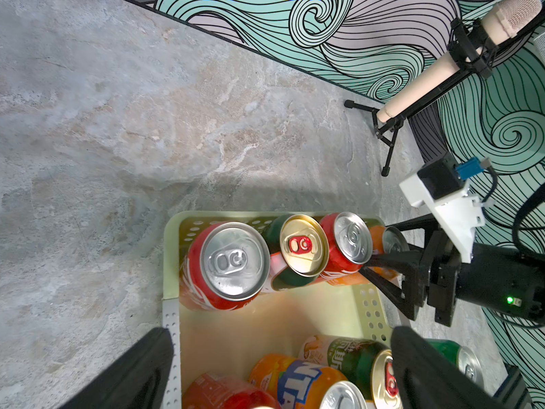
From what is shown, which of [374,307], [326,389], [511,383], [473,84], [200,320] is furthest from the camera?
[473,84]

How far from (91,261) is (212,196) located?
13.9cm

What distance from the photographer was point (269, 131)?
40.1 centimetres

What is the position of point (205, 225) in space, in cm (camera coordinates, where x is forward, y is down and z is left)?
(20.9, 1.8, 6.0)

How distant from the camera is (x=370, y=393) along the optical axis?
18.7cm

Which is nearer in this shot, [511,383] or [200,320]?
[200,320]

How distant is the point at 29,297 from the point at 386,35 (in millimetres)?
716

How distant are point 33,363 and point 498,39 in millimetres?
617

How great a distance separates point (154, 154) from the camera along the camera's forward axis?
0.289 metres

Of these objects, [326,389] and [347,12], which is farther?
[347,12]

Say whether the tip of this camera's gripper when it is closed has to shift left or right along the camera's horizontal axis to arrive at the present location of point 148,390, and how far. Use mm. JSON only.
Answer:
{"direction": "left", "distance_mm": 47}

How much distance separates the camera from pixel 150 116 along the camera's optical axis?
11.95 inches

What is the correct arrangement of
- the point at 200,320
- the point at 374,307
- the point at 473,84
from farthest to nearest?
the point at 473,84 > the point at 374,307 > the point at 200,320

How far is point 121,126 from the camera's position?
0.281m

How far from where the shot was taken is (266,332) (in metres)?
0.277

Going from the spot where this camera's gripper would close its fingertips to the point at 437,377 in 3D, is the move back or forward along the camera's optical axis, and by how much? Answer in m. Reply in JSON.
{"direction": "back", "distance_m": 0.029}

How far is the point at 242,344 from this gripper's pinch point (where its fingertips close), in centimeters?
19.5

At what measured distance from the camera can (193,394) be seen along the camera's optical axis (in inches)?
7.65

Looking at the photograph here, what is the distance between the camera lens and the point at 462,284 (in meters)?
0.224

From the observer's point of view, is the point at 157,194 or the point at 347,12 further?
the point at 347,12

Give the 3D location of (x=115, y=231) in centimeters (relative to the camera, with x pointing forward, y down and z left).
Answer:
(24.3, 2.7, 16.2)

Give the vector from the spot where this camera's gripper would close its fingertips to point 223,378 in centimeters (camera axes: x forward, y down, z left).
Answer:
(10.3, 8.9, 4.6)

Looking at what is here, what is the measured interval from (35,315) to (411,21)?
75.4cm

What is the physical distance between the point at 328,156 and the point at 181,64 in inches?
11.55

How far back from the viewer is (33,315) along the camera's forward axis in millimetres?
195

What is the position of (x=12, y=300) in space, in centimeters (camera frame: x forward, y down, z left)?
(19.2, 7.3, 21.1)

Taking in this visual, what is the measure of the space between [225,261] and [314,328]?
8.15 inches
